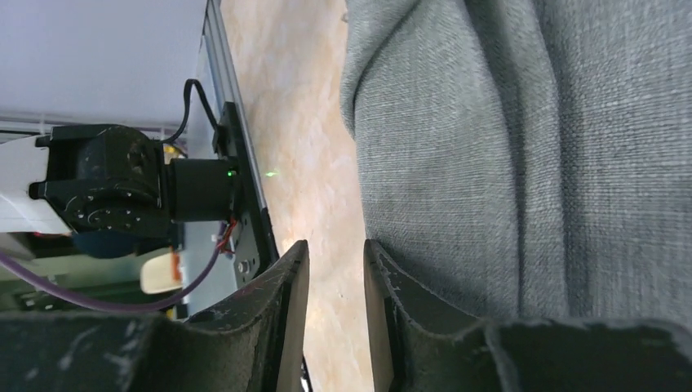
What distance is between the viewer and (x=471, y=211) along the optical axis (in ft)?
0.364

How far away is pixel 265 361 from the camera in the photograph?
6.3cm

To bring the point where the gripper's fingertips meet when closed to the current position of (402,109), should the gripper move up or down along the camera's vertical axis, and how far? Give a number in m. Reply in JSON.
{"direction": "up", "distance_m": 0.053}

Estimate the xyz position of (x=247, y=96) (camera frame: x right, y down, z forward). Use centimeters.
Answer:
(-9.9, -10.2, 35.4)

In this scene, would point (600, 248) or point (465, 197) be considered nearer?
point (600, 248)

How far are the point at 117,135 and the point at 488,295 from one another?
30.6cm

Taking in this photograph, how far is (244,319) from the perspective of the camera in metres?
0.070

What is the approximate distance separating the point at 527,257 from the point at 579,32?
5.9 centimetres

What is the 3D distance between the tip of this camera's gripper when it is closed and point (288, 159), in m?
0.134

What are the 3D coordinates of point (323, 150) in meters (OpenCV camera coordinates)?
(-0.014, -0.029, 0.218)

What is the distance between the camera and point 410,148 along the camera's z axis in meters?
0.130

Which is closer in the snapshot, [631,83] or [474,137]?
[631,83]

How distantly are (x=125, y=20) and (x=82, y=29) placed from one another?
0.057 m

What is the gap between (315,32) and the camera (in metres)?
0.221

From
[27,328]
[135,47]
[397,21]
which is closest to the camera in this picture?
[27,328]

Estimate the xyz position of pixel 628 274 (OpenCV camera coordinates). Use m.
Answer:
(0.065, 0.017, 0.080)

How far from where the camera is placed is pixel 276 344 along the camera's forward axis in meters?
0.071

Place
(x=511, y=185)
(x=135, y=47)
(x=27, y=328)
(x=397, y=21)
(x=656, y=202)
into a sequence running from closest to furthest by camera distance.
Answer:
(x=27, y=328) < (x=656, y=202) < (x=511, y=185) < (x=397, y=21) < (x=135, y=47)

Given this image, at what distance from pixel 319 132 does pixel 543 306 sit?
161 mm

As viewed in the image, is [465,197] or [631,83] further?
[465,197]

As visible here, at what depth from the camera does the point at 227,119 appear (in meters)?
0.380

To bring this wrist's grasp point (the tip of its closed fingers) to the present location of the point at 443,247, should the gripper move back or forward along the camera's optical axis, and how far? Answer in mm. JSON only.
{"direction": "back", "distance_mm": 28}

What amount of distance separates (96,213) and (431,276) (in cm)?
26.5

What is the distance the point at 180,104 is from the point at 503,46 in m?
0.637

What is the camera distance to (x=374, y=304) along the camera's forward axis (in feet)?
0.349

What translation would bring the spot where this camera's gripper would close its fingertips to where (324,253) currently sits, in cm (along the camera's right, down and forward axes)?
(-1.0, 1.4, 7.2)

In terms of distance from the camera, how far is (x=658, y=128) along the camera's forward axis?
2.98 inches
